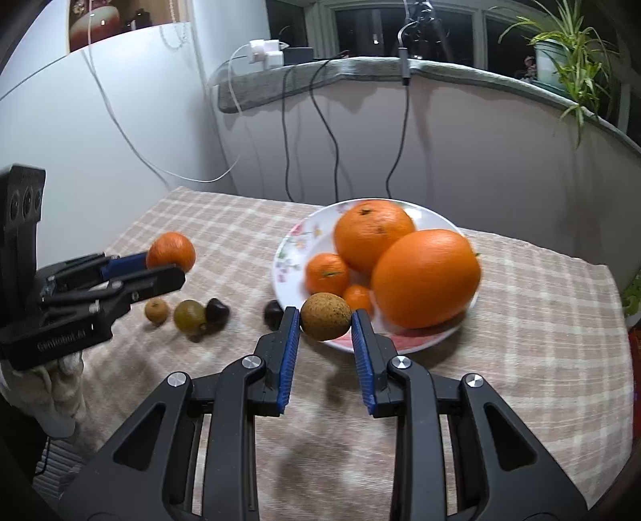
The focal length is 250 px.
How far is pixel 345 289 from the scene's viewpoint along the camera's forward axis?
19.3cm

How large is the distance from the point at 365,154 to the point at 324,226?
0.26 meters

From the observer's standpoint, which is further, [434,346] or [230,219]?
[230,219]

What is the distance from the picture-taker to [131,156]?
0.35 m

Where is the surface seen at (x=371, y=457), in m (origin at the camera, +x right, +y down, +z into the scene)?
(0.031, 0.130, 0.115)

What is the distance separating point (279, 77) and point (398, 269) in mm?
438

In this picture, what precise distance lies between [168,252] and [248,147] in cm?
47.0

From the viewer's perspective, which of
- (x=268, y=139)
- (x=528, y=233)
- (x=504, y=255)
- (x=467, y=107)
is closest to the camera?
(x=504, y=255)

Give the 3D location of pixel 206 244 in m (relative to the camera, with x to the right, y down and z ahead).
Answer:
(-0.151, -0.012, 0.296)

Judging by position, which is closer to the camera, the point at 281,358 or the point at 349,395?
the point at 281,358

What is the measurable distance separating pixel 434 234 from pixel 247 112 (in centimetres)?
49.8

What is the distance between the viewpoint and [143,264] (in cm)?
15.3

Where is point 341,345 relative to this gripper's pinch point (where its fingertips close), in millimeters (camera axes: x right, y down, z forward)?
(11, 21, 19)

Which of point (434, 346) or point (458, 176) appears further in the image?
point (458, 176)

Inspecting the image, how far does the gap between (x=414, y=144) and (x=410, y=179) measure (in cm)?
7.3

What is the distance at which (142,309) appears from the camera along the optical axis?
0.22 metres

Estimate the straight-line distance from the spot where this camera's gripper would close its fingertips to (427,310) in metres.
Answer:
0.06

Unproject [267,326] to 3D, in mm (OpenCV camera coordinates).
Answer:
(-47, 62, 201)

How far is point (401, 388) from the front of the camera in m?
0.07

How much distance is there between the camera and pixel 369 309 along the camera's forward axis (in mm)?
183

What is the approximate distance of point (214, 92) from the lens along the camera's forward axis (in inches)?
17.57

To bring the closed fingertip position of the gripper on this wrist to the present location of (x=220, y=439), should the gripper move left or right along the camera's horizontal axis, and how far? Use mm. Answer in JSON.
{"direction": "left", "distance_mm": 26}

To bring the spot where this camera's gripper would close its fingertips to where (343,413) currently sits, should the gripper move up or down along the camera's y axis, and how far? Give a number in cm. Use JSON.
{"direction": "down", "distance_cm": 7.3}

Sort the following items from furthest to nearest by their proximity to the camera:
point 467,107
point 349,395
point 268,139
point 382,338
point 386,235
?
1. point 268,139
2. point 467,107
3. point 386,235
4. point 349,395
5. point 382,338

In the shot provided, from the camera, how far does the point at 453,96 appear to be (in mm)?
294

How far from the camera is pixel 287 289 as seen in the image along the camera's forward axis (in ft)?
0.63

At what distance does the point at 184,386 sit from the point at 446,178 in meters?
0.47
